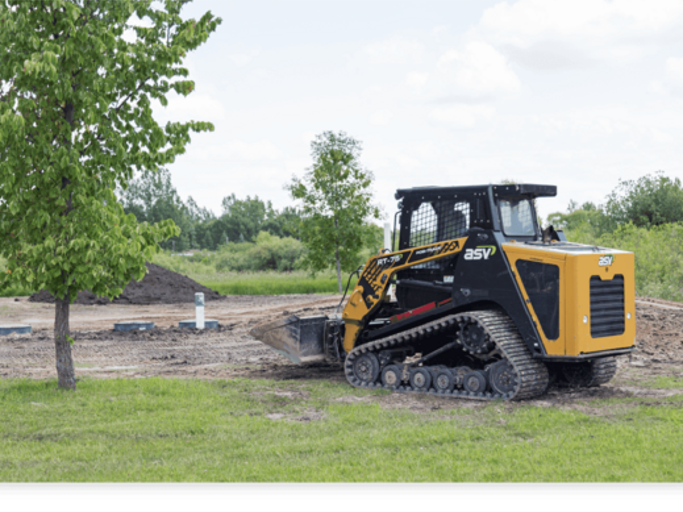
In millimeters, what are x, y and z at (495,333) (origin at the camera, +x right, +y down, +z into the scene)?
(1987, 1001, 9419)

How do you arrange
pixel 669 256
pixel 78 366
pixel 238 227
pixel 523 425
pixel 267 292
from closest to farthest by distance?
pixel 523 425 → pixel 78 366 → pixel 669 256 → pixel 267 292 → pixel 238 227

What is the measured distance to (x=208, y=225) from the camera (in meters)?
66.9

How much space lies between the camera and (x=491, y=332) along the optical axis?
940cm

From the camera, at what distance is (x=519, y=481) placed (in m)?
6.38

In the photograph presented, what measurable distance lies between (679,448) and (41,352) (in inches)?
493

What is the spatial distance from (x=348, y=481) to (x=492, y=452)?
5.47 ft

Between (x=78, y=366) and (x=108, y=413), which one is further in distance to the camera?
(x=78, y=366)

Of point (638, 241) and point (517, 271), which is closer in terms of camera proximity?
point (517, 271)

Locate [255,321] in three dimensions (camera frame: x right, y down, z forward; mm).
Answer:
(-2405, 1848, 20490)

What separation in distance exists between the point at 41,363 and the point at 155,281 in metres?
16.9

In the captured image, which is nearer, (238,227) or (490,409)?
(490,409)

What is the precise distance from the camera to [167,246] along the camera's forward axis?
66454 mm

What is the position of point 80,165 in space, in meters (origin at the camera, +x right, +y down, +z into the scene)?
(-3.45, -1.20, 9.59)

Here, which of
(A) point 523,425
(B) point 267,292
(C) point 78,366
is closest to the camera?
(A) point 523,425

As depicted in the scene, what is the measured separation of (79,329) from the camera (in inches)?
761

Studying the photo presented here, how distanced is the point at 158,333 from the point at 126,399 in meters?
8.25

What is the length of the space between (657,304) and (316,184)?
14.9 m

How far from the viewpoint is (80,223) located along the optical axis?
31.1 ft

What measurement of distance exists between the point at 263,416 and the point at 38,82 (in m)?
5.20

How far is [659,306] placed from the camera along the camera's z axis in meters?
17.5

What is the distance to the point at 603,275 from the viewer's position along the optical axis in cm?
919

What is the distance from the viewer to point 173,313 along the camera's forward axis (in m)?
24.2
